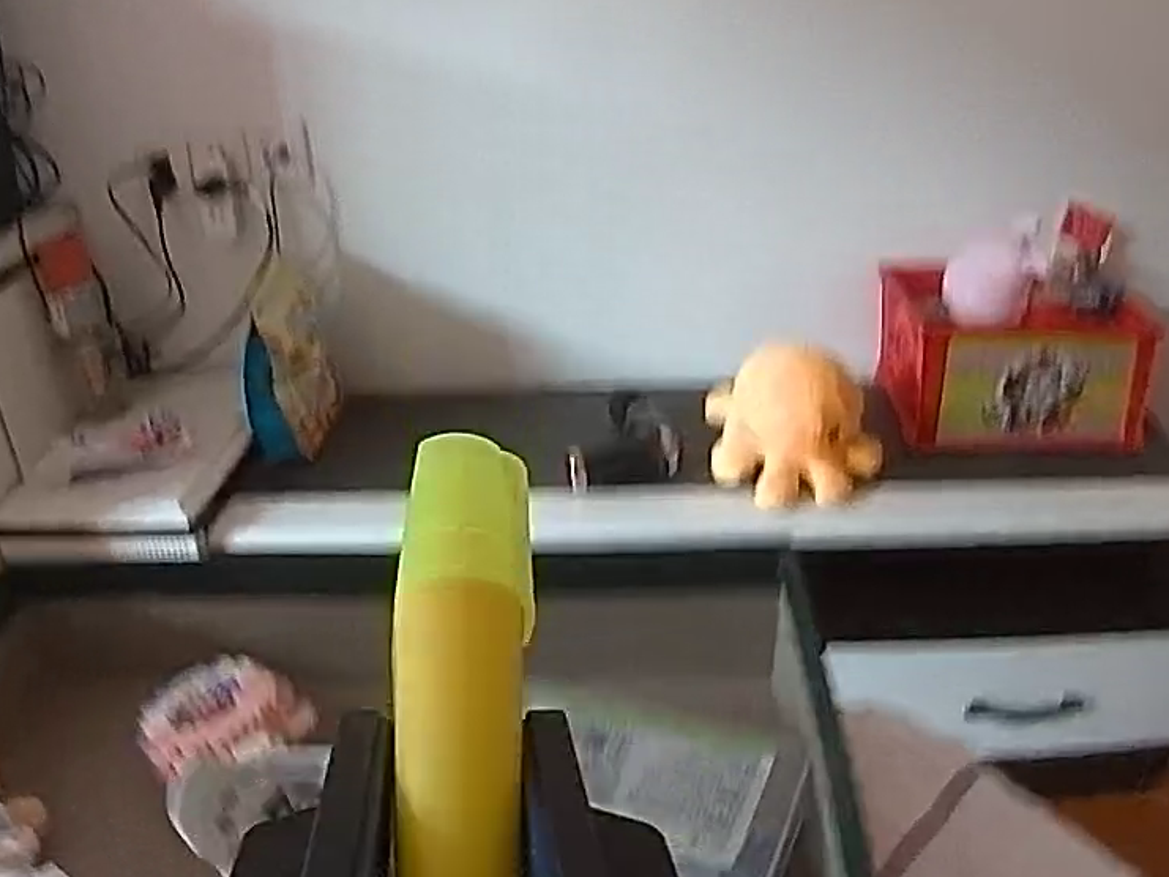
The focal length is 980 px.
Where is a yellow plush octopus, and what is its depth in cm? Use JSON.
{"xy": [791, 412], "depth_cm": 96.8}
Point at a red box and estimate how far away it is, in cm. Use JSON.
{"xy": [1062, 377], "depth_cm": 95.9}
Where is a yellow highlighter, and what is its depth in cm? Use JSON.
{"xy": [466, 533], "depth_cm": 12.2}
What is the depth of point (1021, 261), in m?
0.957
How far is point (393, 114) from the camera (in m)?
1.167
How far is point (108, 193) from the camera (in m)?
1.264
